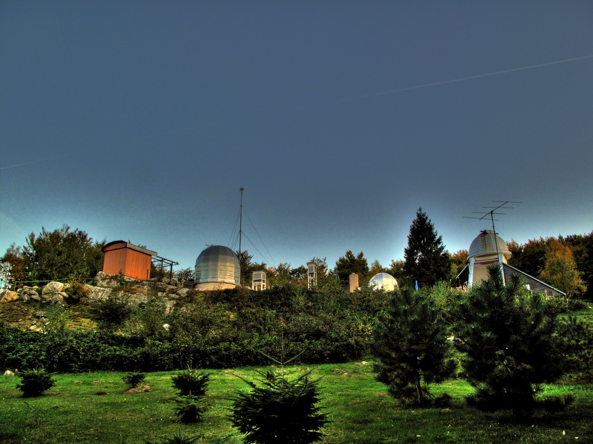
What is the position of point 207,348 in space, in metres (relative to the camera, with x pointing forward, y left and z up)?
(14.62, 3.50, -4.98)

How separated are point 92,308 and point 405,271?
28.3m

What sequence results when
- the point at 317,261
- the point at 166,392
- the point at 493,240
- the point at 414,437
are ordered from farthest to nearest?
1. the point at 317,261
2. the point at 493,240
3. the point at 166,392
4. the point at 414,437

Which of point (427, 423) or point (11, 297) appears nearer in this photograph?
point (427, 423)

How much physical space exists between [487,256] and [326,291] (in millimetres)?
15979

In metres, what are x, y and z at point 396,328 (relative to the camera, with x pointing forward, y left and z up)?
(8.15, -2.20, -2.34)

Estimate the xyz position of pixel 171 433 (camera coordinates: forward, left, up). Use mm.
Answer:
(6934, 2342, -3959)

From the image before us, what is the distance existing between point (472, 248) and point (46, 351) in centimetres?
3258

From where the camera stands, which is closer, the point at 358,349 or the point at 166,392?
the point at 166,392

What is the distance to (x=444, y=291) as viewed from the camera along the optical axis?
23250mm

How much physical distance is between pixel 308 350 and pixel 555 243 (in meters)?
35.4

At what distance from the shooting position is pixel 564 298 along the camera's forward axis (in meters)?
25.0

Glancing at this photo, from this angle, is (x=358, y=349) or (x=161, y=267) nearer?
(x=358, y=349)

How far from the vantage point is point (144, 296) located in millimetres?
23656

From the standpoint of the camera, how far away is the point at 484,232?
109 feet

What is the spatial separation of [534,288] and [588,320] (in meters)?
8.79

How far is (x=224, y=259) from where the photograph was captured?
31.2m

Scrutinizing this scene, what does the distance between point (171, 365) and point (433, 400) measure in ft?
32.2

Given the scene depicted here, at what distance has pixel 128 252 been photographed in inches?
1097

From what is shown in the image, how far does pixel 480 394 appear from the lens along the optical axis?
20.5 ft

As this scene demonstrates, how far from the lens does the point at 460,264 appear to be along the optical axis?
1900 inches

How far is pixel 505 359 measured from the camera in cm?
609

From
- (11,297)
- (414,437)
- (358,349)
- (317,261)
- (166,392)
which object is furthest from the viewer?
(317,261)
